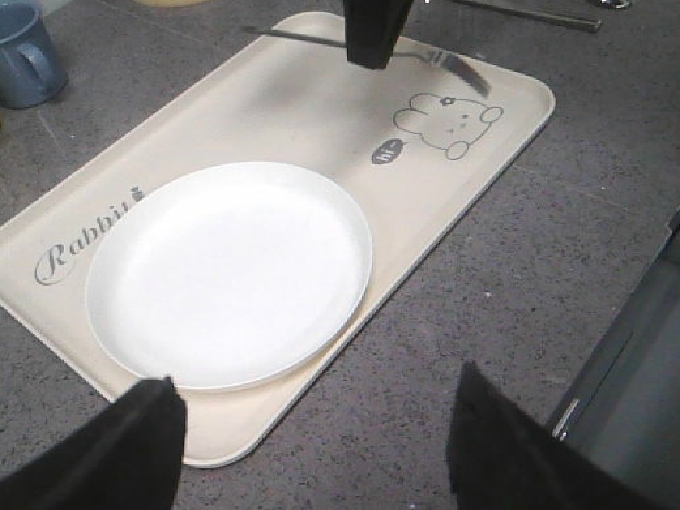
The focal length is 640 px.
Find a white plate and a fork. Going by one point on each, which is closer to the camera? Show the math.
White plate: at (235, 269), depth ≈ 42.0 cm
Fork: at (439, 59), depth ≈ 53.5 cm
Compare the depths: 42.0 < 53.5
Closer: white plate
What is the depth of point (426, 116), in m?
0.495
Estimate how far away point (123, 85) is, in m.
0.584
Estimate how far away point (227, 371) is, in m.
0.371
